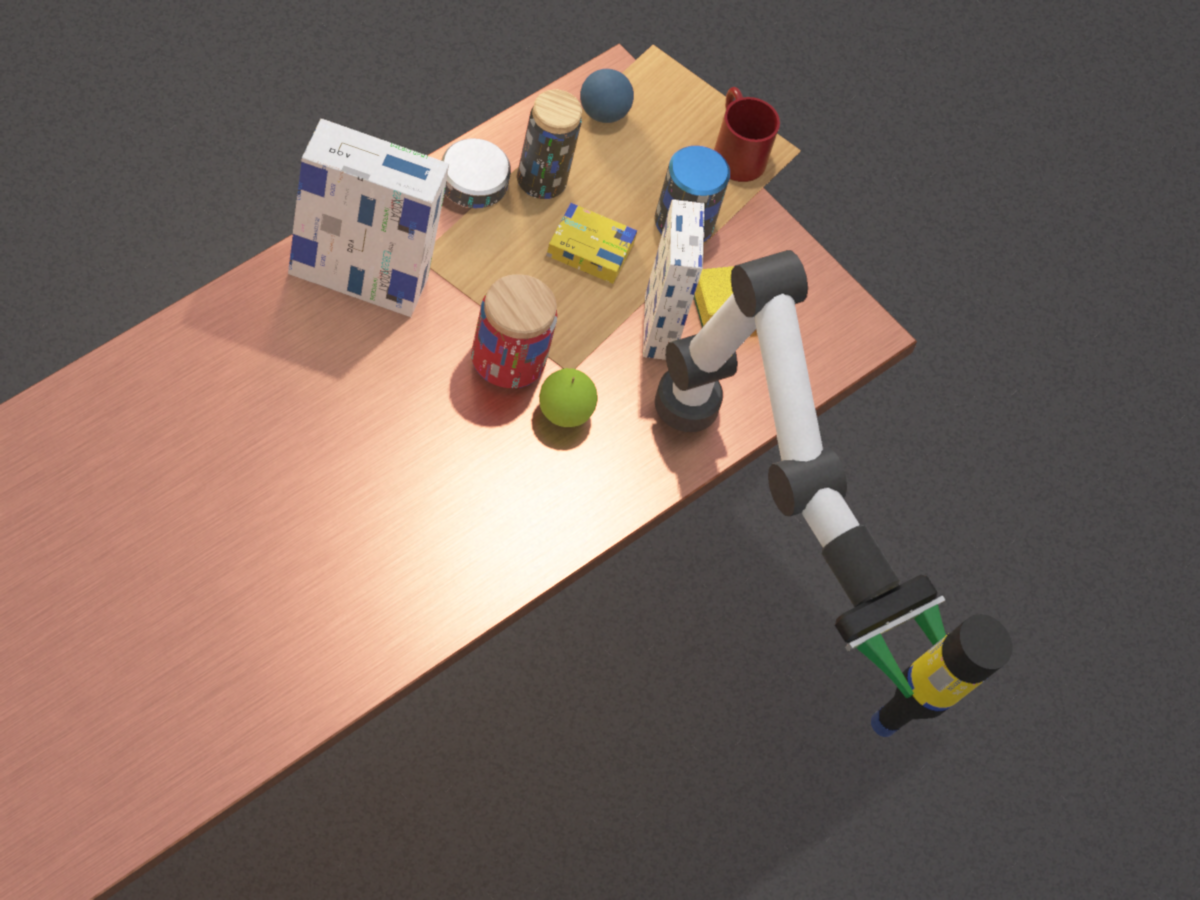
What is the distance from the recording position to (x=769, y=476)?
3.38 metres

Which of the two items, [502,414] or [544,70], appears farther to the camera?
[544,70]

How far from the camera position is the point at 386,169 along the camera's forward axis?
140.25 inches

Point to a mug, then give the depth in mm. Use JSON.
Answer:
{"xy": [746, 135], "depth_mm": 3941}

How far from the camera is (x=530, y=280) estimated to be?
3.64 meters

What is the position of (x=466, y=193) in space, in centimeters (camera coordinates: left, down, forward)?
(15.9, -30.6, 380.3)

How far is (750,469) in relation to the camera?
446.5cm

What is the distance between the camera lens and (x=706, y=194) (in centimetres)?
376.1

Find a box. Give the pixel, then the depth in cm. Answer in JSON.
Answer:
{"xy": [366, 217], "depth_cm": 360.6}

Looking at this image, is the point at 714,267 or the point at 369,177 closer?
the point at 369,177

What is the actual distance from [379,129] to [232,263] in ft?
1.08

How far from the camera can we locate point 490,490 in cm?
362.4

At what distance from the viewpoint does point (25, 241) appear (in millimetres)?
4484

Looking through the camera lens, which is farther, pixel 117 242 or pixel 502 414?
pixel 117 242

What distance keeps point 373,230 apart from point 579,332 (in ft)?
0.96

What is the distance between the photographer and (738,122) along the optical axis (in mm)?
3919

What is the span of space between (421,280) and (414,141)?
1012 millimetres

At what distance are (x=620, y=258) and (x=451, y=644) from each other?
0.56m

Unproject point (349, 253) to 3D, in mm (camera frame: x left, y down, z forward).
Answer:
(288, -226, 3671)
